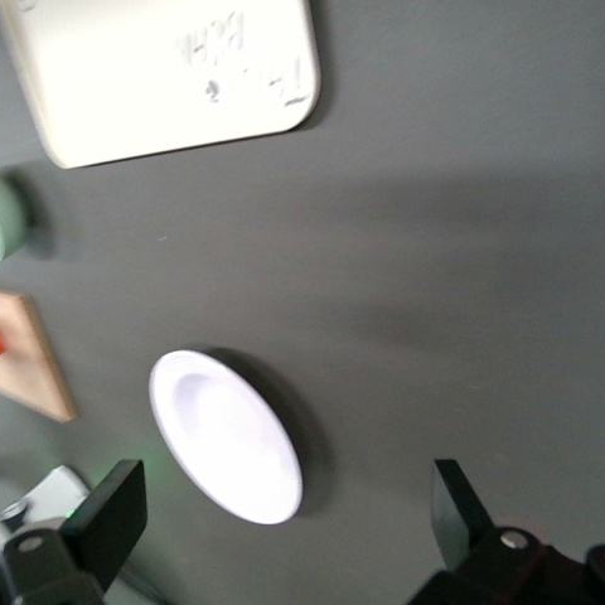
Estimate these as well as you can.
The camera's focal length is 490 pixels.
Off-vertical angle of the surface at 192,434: 56°
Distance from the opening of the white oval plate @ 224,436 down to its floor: 1.1 in
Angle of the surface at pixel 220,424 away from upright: 87°
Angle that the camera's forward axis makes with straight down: 45°
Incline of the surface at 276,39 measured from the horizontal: 2°
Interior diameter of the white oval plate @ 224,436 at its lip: 7.9 in
